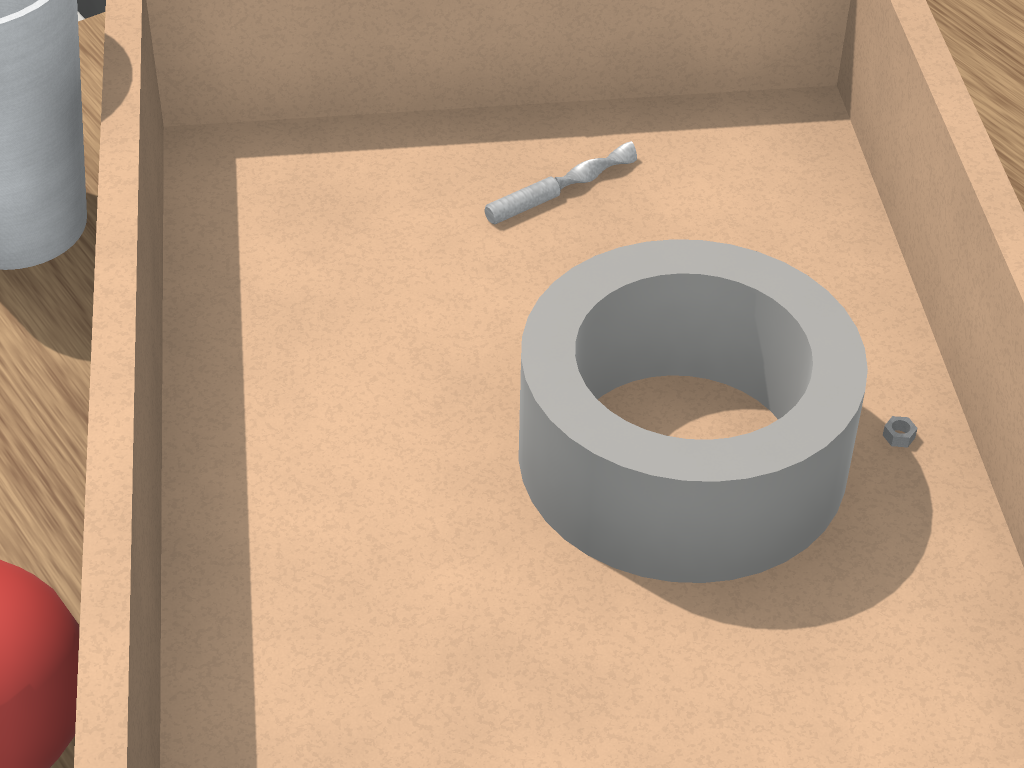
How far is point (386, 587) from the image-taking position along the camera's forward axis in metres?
0.627

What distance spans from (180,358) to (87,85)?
17.2 cm

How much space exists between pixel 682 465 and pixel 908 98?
0.652ft

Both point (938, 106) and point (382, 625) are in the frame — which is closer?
point (382, 625)

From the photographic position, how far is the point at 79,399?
2.257 feet

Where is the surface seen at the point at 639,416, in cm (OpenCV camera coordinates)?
(4.4, 1.1, 68.2)

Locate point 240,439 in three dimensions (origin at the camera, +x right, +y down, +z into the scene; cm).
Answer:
(-9.2, 1.9, 67.2)

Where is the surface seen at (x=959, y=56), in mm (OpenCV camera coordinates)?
(188, -138, 837)

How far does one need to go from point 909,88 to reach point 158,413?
0.958 ft

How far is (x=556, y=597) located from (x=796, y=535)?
3.10 inches

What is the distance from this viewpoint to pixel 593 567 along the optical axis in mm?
634

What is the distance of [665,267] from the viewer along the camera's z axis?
0.664 m

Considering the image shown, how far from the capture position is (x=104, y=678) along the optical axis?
51.3cm

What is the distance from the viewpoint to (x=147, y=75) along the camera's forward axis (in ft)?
2.384

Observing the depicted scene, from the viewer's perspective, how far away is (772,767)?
582 mm

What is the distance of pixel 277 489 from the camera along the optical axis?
656 millimetres

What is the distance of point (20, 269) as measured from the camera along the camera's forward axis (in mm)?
735

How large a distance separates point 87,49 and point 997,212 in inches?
15.41

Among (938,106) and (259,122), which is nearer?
(938,106)

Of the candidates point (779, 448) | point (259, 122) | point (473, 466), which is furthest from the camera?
point (259, 122)

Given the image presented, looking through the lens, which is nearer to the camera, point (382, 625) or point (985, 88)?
point (382, 625)

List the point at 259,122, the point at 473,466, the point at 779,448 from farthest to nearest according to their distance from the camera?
the point at 259,122 → the point at 473,466 → the point at 779,448

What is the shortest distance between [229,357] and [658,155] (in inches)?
7.68
